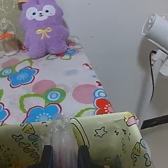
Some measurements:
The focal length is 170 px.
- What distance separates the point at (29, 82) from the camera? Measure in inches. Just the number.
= 15.3
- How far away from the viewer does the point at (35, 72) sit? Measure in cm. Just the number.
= 42.7
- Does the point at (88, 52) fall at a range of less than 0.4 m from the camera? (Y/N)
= N
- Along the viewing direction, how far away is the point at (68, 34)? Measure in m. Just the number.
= 0.509
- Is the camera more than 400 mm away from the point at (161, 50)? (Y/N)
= Y
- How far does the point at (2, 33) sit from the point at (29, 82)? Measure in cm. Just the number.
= 30.3
